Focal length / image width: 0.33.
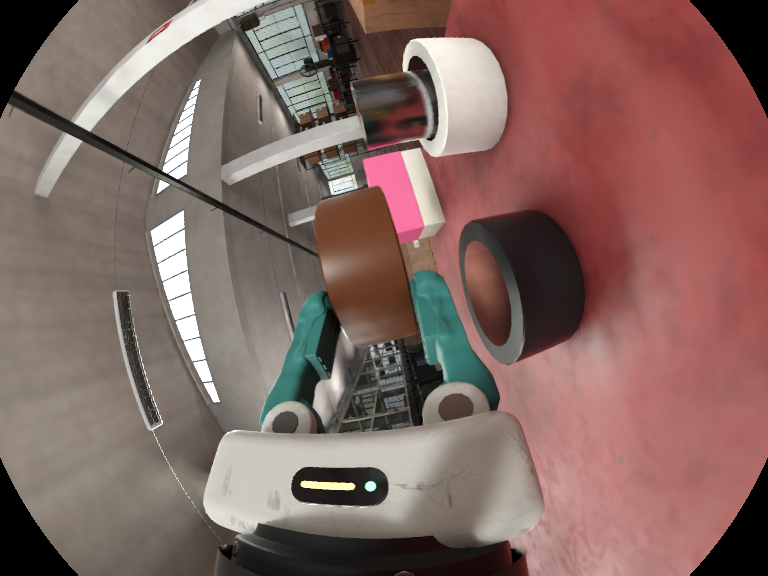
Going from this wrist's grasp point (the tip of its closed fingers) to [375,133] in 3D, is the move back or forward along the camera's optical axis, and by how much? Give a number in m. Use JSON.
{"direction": "forward", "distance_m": 0.033}

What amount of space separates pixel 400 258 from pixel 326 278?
0.033 meters

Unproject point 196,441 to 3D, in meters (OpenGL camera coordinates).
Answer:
(-3.320, -2.718, -3.019)

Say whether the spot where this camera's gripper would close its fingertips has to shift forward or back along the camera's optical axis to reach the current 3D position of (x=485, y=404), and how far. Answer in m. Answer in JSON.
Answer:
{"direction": "back", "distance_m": 0.065}

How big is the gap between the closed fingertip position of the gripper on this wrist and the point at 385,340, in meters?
0.027

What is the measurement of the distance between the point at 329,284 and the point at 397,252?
3.2cm

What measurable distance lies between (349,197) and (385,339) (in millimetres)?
77

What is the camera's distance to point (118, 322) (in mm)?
1311

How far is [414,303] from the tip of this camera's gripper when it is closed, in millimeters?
20

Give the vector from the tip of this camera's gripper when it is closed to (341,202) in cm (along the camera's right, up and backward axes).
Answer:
(-1.7, 4.9, 0.2)

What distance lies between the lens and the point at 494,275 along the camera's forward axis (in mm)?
203

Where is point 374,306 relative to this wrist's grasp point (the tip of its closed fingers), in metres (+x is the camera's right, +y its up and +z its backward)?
(0.000, -0.002, 0.010)

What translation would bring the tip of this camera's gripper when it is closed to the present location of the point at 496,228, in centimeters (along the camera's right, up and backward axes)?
(6.9, 4.1, -1.0)

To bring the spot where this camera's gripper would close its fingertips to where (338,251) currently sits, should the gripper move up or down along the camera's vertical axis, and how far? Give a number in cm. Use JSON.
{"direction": "up", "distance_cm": 2.2}

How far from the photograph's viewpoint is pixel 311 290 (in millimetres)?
8470

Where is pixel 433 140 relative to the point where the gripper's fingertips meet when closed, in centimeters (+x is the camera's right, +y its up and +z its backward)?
(4.4, 12.3, -5.1)

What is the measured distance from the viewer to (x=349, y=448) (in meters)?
0.042

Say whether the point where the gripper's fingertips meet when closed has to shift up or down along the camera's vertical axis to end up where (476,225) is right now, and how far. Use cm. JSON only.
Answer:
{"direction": "up", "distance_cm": 4.6}

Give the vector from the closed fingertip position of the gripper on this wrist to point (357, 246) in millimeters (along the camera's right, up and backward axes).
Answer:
(-7, 24, 15)

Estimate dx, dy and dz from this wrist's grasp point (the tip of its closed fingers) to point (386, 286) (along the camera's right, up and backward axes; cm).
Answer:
(0.6, 0.7, 1.4)
